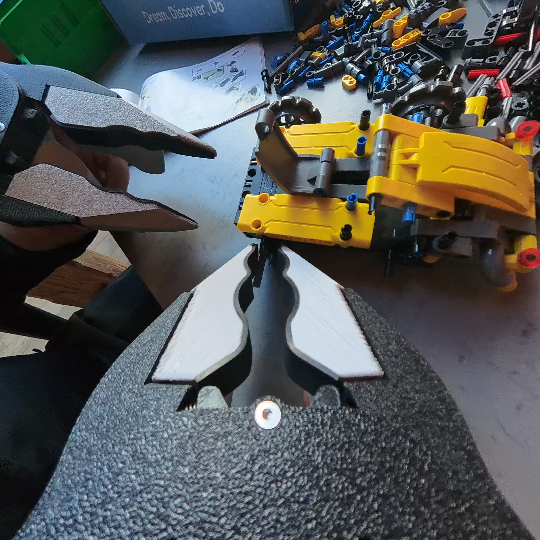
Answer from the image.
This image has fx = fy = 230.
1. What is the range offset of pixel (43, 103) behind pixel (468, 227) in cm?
4.0
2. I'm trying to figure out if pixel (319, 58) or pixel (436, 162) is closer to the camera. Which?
pixel (436, 162)
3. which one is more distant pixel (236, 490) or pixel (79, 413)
pixel (79, 413)
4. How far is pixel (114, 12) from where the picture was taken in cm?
32.9
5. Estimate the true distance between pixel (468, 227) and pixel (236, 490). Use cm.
12.5
